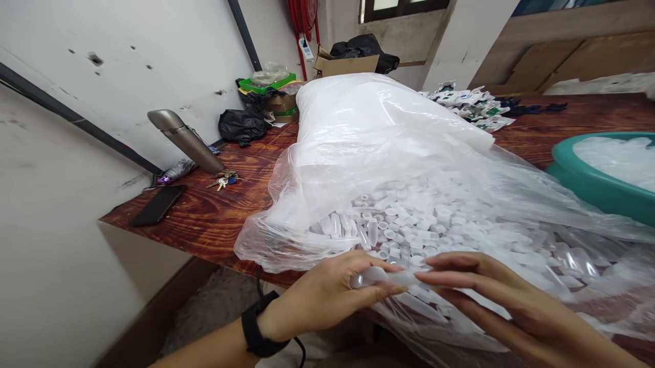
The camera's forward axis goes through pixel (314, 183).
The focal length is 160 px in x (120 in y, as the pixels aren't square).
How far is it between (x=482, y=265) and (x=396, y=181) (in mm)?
229

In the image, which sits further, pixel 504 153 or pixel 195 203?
pixel 195 203

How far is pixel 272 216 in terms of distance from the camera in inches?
11.59

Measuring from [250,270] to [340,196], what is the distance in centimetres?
24.5

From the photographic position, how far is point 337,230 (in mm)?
310

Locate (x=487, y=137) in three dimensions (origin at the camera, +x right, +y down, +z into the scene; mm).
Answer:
(343, -121, 321)

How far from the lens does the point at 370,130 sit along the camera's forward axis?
0.380 meters

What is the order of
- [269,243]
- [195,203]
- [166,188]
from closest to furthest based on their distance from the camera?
[269,243] → [195,203] → [166,188]

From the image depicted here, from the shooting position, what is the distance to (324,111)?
0.438 meters

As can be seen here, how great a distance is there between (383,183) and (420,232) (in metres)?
0.144

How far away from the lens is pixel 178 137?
1.451 feet

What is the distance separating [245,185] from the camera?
49.1 cm

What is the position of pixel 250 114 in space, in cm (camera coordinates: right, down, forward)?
(-27.9, -39.2, 70.0)

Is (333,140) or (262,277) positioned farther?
(333,140)

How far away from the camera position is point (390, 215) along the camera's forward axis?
0.316 m

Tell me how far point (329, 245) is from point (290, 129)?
720mm

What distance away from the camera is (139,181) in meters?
0.526

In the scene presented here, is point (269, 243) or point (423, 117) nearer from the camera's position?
point (269, 243)

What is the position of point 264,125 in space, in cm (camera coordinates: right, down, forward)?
(-24.0, -35.7, 76.0)

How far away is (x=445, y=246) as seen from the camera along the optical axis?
269 millimetres

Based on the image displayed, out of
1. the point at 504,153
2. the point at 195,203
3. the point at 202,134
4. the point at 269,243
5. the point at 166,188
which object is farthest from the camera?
the point at 202,134

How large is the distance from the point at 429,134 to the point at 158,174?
0.776 meters

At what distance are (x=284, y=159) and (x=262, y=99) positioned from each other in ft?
1.877
